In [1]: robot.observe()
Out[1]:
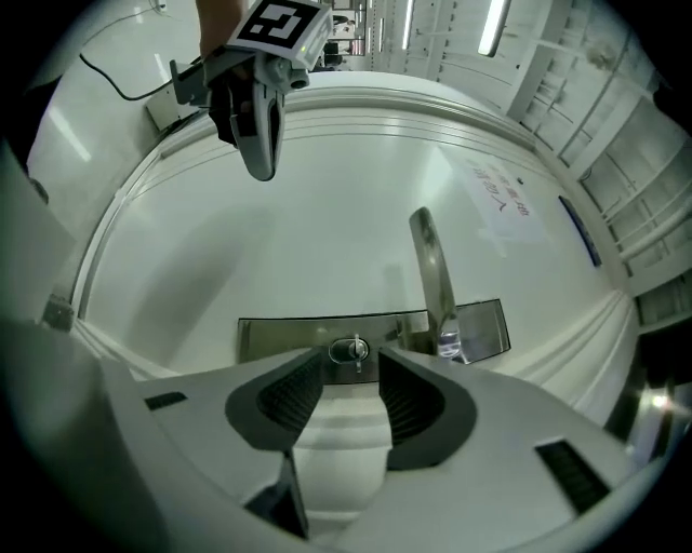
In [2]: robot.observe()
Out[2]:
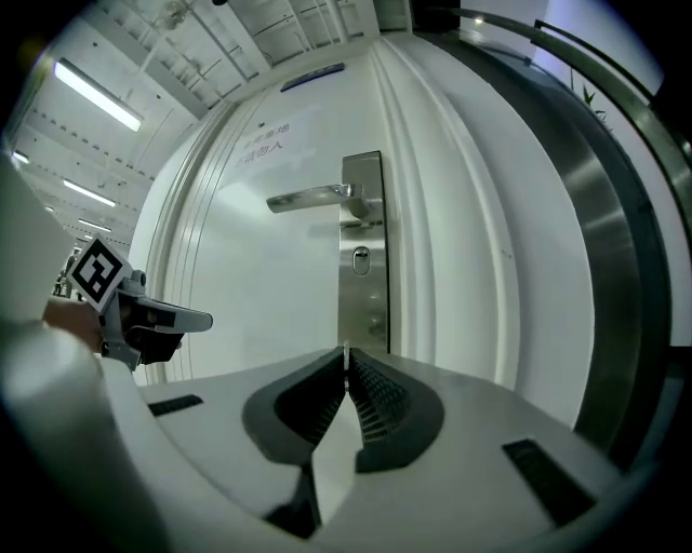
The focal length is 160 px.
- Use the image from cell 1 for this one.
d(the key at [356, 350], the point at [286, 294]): 4.1 inches
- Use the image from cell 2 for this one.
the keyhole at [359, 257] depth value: 8.9 inches
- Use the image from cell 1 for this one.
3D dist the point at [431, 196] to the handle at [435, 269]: 7.6 inches
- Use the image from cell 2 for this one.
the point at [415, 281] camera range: 7.3 inches
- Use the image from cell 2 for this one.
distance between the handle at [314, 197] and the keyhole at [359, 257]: 3.9 inches
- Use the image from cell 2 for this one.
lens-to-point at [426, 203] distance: 7.4 inches
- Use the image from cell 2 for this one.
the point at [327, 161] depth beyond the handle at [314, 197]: 3.7 inches
